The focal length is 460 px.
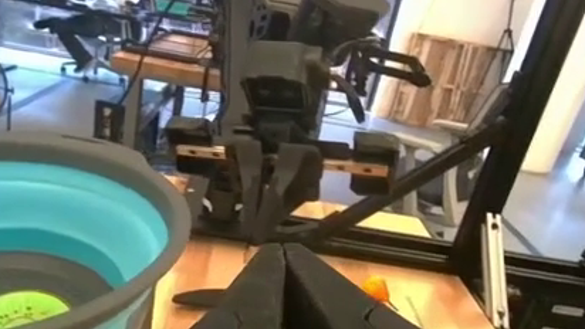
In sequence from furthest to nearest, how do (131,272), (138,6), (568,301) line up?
1. (138,6)
2. (568,301)
3. (131,272)

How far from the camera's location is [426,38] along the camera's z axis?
4.021 m

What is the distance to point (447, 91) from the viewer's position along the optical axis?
4.140 meters

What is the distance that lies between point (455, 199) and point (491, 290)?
148.9 centimetres

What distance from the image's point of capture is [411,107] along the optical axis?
418.6cm

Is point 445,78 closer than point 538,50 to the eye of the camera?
No

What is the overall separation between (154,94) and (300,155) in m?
2.208

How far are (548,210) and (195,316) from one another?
3.480m

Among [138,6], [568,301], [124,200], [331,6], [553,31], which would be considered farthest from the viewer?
[138,6]

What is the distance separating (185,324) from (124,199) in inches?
9.31

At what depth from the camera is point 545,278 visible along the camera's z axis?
696 millimetres

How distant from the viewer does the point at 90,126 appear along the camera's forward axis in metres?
3.016

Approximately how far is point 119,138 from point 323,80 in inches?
86.12

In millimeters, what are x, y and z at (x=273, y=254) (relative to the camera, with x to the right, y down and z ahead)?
(-4, 19, 97)

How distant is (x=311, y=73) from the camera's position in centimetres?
33.7

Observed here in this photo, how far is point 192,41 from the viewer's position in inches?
85.90

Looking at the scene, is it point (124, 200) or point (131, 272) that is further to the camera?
point (124, 200)

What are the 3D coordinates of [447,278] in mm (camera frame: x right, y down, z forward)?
(220, 164, 674)

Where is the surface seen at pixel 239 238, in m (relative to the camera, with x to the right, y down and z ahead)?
(-0.076, 0.105, 0.639)

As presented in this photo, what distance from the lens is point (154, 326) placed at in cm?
45.1

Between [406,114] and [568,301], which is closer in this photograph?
[568,301]

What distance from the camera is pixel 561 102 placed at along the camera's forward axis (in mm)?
3730

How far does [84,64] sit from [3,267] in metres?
3.752
